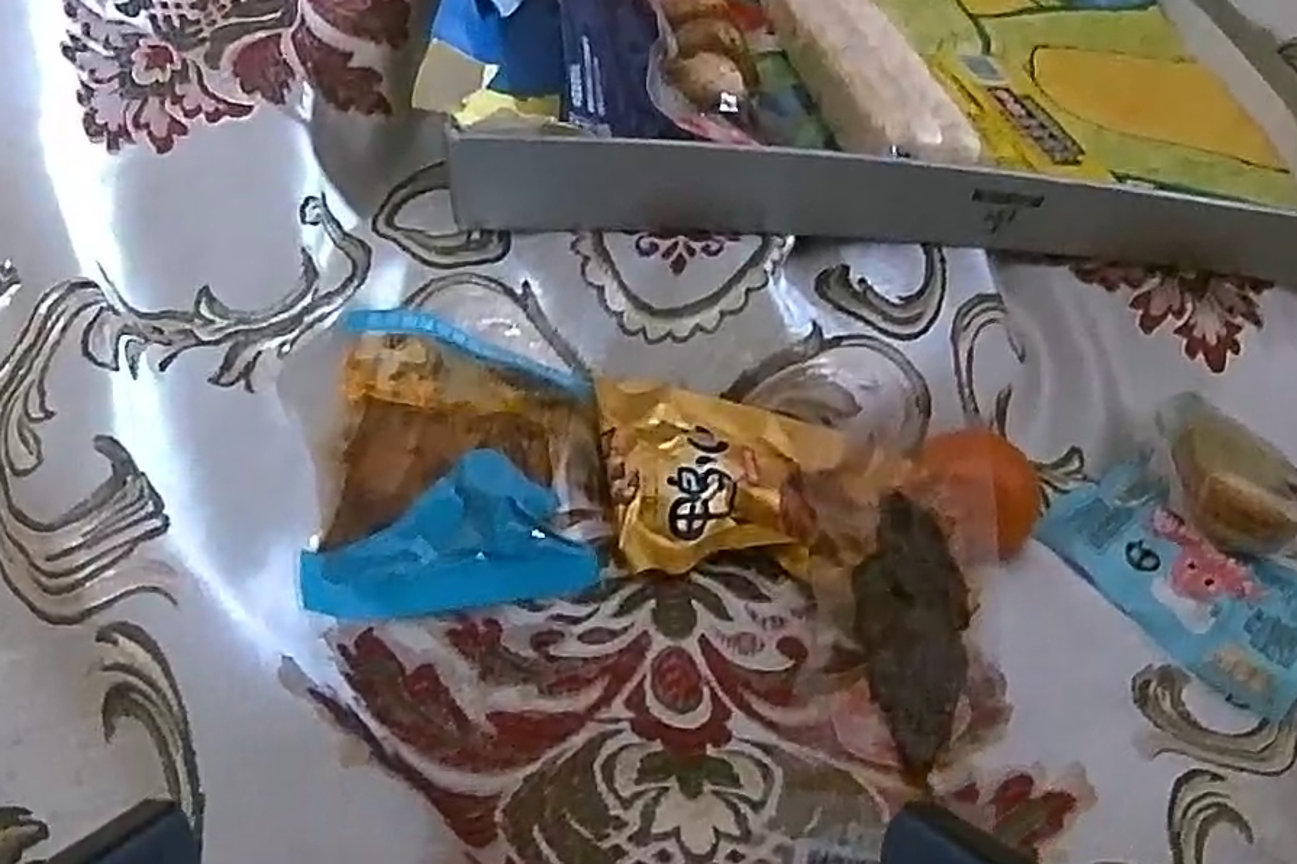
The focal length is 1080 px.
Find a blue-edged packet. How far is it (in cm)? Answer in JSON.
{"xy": [461, 495], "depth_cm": 24.5}
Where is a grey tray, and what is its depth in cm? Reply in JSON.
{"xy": [510, 174], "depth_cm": 28.9}
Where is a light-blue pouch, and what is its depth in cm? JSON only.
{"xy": [1251, 626], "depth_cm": 24.2}
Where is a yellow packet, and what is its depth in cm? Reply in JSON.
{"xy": [703, 476], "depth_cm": 26.7}
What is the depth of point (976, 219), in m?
0.295
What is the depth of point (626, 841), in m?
0.202
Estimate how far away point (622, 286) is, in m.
0.298
